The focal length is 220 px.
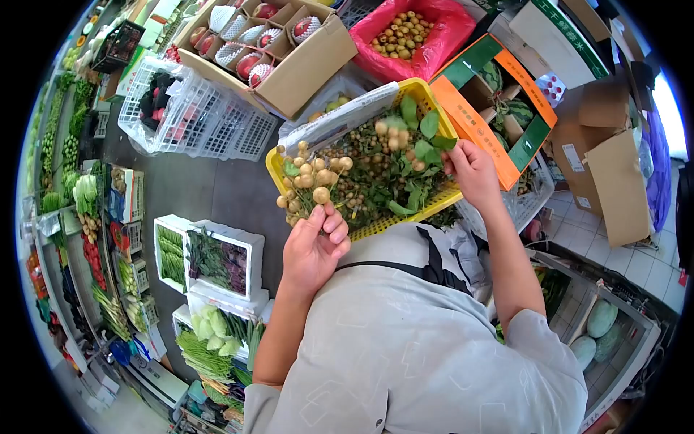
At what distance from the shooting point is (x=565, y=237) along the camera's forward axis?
2.988 feet

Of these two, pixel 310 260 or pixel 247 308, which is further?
pixel 247 308

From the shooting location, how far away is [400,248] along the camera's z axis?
0.343 metres

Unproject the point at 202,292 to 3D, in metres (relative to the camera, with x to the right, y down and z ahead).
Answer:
(-1.163, 0.563, 1.331)

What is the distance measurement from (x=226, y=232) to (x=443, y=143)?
1458mm

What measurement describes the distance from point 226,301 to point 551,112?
2085mm

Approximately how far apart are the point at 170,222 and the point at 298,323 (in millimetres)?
1708

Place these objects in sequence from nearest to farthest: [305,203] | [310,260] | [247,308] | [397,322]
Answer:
[397,322] → [310,260] → [305,203] → [247,308]

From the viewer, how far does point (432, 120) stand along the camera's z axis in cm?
33.4

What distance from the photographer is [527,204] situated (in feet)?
2.985

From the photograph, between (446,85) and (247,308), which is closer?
(446,85)

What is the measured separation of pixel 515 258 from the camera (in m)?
0.309

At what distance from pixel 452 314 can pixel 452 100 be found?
598 millimetres

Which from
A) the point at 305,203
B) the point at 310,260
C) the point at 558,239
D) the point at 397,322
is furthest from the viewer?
the point at 558,239

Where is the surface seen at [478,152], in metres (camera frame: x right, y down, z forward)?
(0.202, -0.108, 0.311)

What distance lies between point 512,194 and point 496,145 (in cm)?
46.9

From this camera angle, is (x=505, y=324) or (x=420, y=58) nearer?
(x=505, y=324)

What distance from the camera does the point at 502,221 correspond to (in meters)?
0.304

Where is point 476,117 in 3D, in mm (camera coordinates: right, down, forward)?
(370, -308, 555)

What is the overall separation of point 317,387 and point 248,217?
1.535 metres

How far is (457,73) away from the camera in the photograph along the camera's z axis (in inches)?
20.84

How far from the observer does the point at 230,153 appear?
110.1 cm

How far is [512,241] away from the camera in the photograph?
1.006 ft
